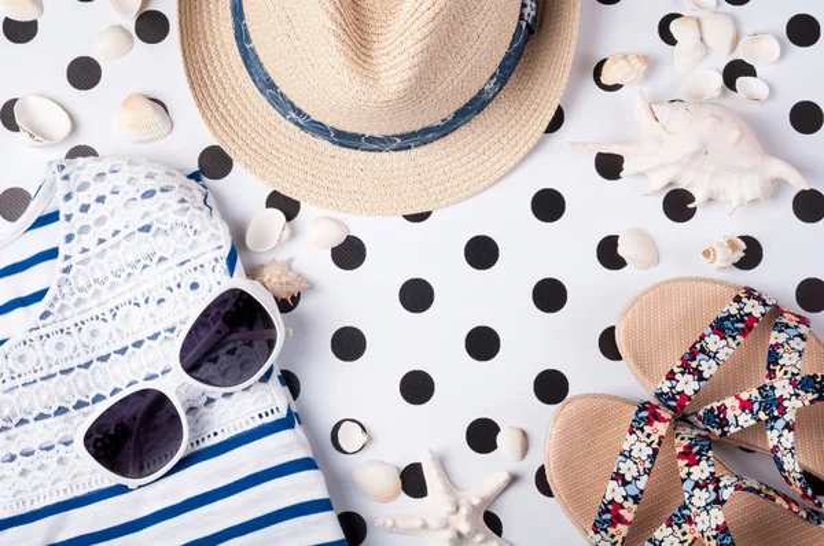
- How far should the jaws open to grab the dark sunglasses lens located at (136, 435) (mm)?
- The dark sunglasses lens located at (136, 435) is approximately 55 mm in width.
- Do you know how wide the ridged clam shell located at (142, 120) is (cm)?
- The span of the ridged clam shell located at (142, 120) from edge to edge is 3 cm.
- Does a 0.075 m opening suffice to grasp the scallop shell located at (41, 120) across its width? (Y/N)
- Y
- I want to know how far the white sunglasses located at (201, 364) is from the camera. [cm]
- In this image, the depth of the white sunglasses located at (201, 364) is roughly 71 cm.
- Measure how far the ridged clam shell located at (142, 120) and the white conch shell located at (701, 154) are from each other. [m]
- The straight-line distance between the ridged clam shell located at (142, 120) and the white conch shell located at (701, 154) is 0.34 m.
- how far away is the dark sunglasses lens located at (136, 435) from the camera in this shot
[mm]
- Measured from the camera, the dark sunglasses lens located at (136, 435) is 706 mm away.
